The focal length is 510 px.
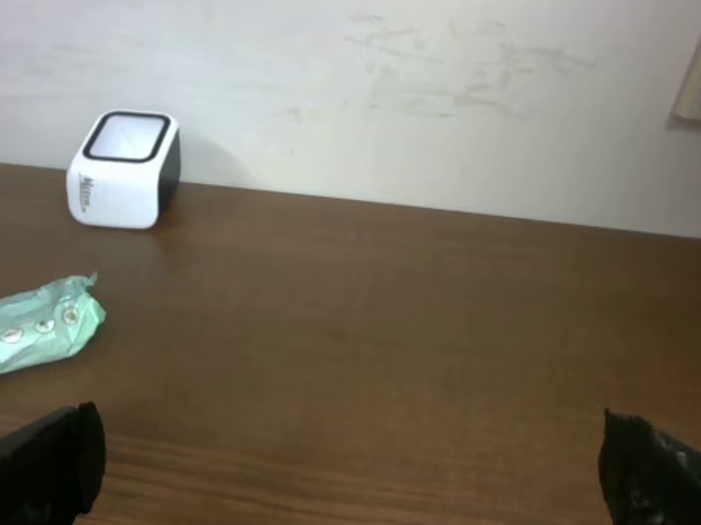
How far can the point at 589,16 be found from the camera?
0.527m

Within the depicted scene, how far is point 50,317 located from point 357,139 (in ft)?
1.270

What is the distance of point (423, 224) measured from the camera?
0.593 m

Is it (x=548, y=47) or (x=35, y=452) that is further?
(x=548, y=47)

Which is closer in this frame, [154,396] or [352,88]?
[154,396]

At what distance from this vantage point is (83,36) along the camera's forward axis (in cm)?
55.8

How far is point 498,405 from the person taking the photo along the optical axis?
350 millimetres

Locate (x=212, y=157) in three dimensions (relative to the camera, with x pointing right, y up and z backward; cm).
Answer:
(-17.1, 13.1, -62.1)

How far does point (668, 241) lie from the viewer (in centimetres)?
62.7

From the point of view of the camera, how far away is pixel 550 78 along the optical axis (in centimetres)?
55.9

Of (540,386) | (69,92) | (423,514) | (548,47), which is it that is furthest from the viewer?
(69,92)

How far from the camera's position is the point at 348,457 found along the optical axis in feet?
0.984

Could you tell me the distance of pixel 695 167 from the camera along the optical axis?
600mm

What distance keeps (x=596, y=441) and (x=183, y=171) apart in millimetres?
528

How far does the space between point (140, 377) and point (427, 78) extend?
1.403 feet

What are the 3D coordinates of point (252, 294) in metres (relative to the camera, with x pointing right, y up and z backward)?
(-0.084, -0.027, -0.437)

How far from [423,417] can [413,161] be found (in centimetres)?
35.9

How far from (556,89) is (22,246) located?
1.882 ft

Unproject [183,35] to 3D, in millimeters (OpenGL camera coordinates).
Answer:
(-185, 253, -553)

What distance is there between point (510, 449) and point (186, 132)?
19.57 inches

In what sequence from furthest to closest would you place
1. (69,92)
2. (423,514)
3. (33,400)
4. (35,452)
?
(69,92), (33,400), (423,514), (35,452)

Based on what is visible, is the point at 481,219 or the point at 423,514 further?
the point at 481,219

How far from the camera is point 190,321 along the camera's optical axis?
0.396 m
